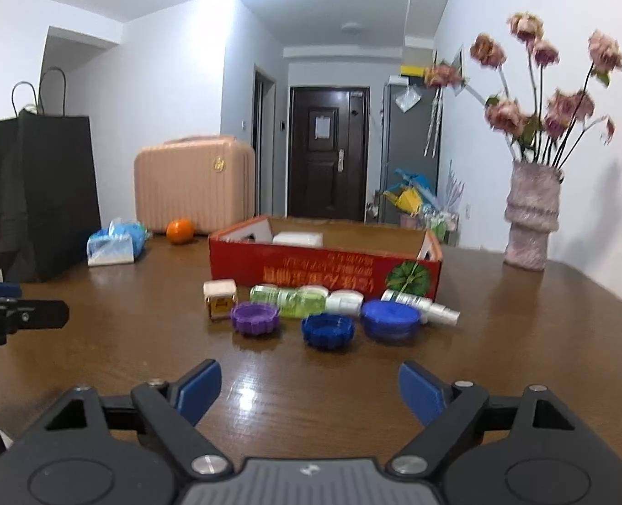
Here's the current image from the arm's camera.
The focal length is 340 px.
Relative to the camera, the purple cap at (256,317) sits at a depth of 36 centimetres.
The black paper bag at (43,197) is at a depth of 49 centimetres.
In the comparison between the surface at (213,240) and the green bottle at (287,300), the closer to the camera is the green bottle at (287,300).
The camera sees the blue lid at (390,318) at a depth of 34 centimetres.
The estimated distance from the purple cap at (256,317) to the green bottle at (287,300) is 5 centimetres.
Looking through the camera, the brown table at (127,321) is about 37 centimetres away.
The estimated depth of the flower vase at (532,216) from the camera is 62 centimetres.
